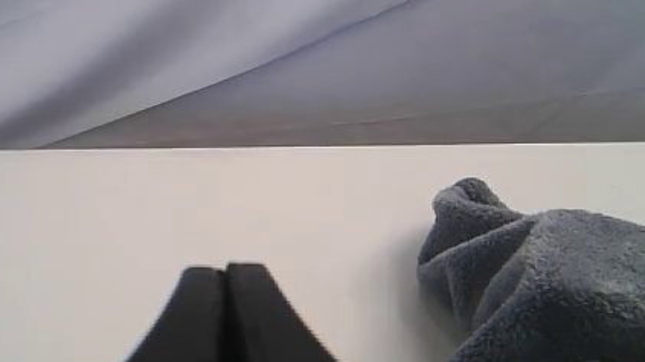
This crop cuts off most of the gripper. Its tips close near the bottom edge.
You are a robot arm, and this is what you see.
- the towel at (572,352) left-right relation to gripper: right
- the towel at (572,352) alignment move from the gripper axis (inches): right 5.7 / down 4.5
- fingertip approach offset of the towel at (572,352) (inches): 6.4
